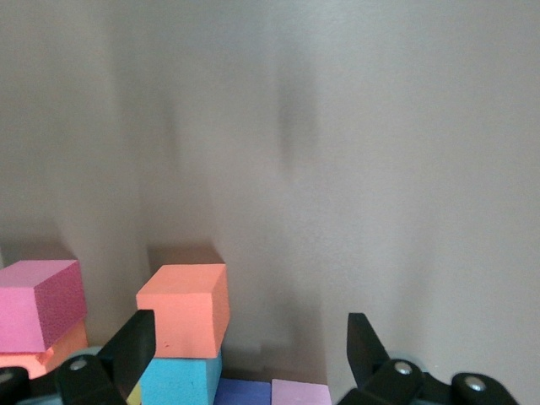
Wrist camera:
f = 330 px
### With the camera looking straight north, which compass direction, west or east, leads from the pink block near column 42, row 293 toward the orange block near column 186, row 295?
east

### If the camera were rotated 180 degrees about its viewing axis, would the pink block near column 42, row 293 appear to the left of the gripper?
no

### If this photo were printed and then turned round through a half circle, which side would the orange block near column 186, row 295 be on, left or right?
right

